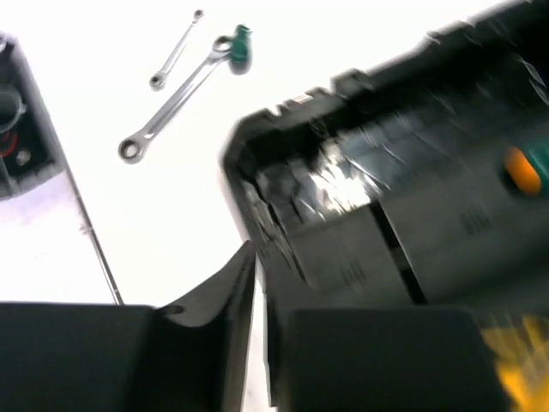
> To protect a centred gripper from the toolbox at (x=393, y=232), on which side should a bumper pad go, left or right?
right
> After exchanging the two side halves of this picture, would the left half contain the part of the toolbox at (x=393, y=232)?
yes
